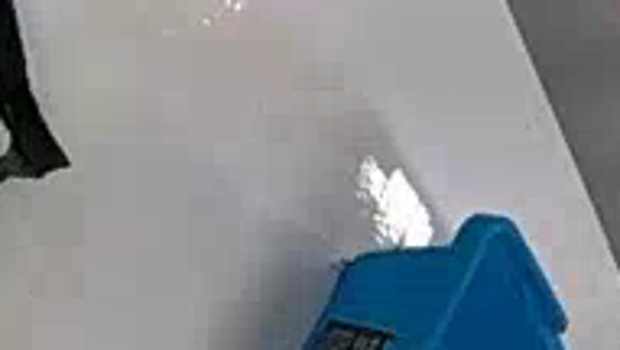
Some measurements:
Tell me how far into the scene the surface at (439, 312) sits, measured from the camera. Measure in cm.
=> 29.3 centimeters
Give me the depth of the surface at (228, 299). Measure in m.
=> 0.301 meters
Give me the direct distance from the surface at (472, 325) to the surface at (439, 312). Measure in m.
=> 0.109 meters
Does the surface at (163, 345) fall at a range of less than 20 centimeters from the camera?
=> no
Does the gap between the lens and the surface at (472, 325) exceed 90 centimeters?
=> no
